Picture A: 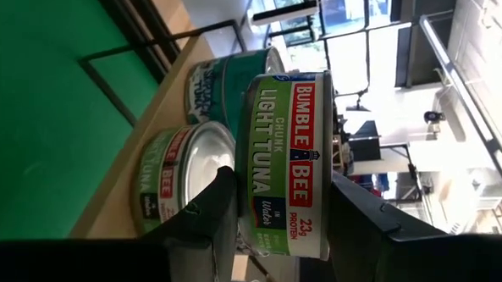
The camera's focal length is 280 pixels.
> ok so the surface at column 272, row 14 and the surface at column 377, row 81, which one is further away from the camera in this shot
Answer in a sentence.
Depth comparison of the surface at column 272, row 14 and the surface at column 377, row 81: the farther is the surface at column 377, row 81.
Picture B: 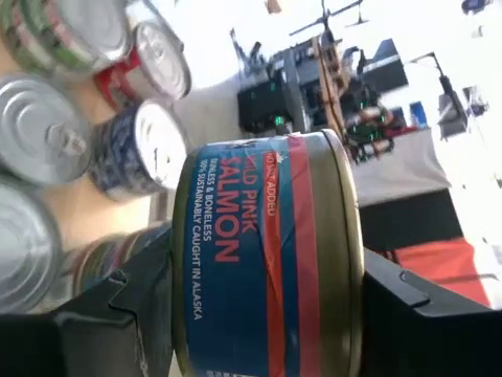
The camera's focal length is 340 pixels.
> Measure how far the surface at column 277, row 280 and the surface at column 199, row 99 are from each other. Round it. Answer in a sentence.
The 3D distance between the surface at column 277, row 280 and the surface at column 199, row 99 comes to 2.86 m.
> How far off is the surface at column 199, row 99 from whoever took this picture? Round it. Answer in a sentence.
The surface at column 199, row 99 has a depth from the camera of 2.80 m.
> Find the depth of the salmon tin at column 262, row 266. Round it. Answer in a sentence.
The salmon tin at column 262, row 266 sits 0.08 m from the camera.
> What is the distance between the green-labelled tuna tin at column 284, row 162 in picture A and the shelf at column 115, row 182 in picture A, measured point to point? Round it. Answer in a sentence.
The segment joining the green-labelled tuna tin at column 284, row 162 in picture A and the shelf at column 115, row 182 in picture A has a length of 0.10 m.
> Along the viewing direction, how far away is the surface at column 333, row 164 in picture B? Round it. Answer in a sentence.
Looking through the camera, the surface at column 333, row 164 in picture B is about 0.09 m away.
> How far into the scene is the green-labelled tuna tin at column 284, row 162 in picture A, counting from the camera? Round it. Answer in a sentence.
Relative to the camera, the green-labelled tuna tin at column 284, row 162 in picture A sits at a depth of 0.09 m.
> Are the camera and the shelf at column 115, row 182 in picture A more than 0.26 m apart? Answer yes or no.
no
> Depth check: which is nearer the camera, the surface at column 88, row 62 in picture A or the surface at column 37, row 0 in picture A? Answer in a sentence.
Checking the surface at column 88, row 62 in picture A against the surface at column 37, row 0 in picture A, the one with less depth is the surface at column 37, row 0 in picture A.
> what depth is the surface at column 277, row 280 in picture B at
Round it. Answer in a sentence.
The image puts the surface at column 277, row 280 in picture B at a depth of 0.08 m.
